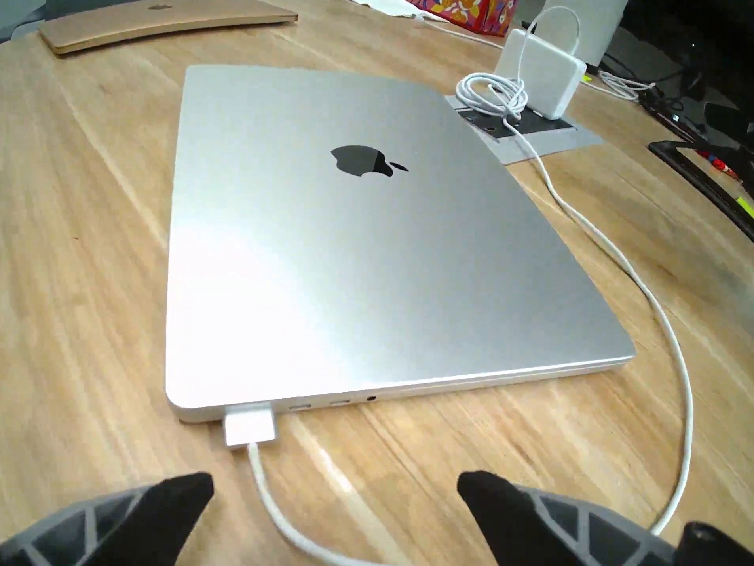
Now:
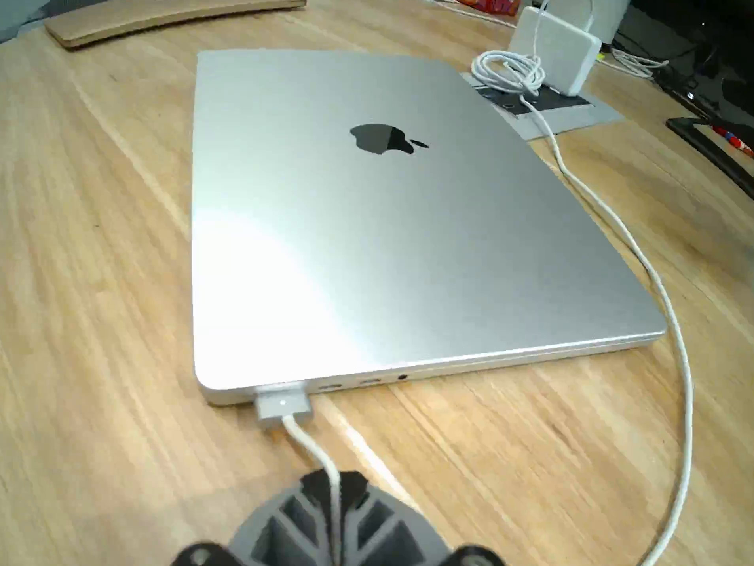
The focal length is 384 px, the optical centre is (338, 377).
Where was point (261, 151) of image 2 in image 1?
[243, 172]
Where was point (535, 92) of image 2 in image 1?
[518, 115]
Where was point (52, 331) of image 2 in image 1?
[29, 346]
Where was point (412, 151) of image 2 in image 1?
[391, 173]
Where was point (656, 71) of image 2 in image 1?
[641, 94]
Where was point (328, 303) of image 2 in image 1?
[301, 326]
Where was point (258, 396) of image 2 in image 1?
[226, 416]
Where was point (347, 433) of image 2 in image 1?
[316, 453]
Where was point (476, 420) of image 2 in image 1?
[444, 442]
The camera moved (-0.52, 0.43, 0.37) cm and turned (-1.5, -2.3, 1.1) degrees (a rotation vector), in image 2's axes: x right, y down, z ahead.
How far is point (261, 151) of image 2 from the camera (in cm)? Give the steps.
Match in image 1: (243, 172)
Lens distortion: too large to triangulate
Depth ≈ 19.6 cm
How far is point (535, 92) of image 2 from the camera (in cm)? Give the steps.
Match in image 1: (518, 115)
Lens distortion: too large to triangulate
Depth ≈ 33.1 cm
